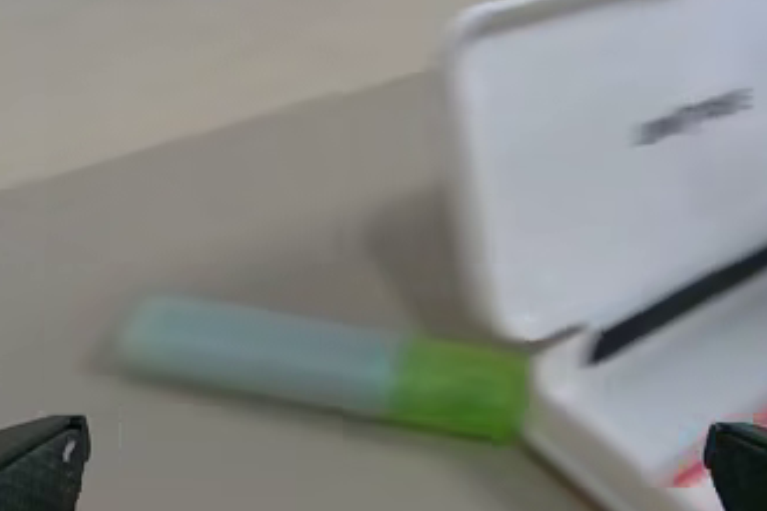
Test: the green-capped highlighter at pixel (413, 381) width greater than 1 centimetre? Yes.
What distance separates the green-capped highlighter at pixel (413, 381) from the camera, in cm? 23.7
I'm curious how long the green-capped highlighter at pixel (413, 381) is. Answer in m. 0.109
